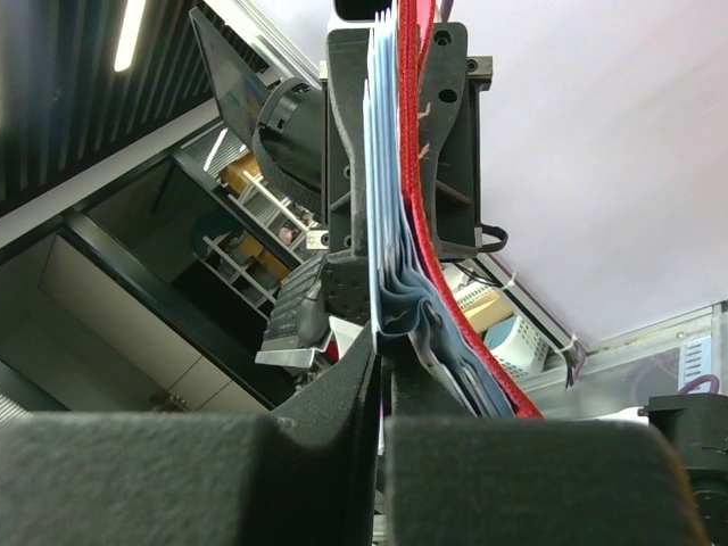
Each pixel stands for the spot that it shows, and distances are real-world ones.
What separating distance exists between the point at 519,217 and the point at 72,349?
14.713 ft

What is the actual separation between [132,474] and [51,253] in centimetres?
462.8

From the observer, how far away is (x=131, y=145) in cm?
417.2

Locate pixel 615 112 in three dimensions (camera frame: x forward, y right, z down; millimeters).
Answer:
(509, 275, -176)

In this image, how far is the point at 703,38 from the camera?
0.429 m

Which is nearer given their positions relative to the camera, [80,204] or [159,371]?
[80,204]

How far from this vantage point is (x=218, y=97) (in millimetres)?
719

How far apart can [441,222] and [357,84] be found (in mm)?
64

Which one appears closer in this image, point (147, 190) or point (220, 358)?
point (220, 358)

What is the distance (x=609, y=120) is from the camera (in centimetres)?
51.7

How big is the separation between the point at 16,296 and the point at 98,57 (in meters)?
2.079

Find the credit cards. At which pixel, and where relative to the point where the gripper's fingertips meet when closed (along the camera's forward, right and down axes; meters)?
[383,205], offset (-0.042, -0.003, -0.033)

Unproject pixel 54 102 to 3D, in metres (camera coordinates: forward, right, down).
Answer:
(3.075, -1.850, -1.022)

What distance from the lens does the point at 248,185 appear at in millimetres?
4403

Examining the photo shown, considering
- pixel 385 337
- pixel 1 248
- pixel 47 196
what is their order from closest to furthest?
1. pixel 385 337
2. pixel 1 248
3. pixel 47 196

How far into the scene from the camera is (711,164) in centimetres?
49.1

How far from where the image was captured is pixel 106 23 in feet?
9.557

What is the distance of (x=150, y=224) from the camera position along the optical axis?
4.382 meters
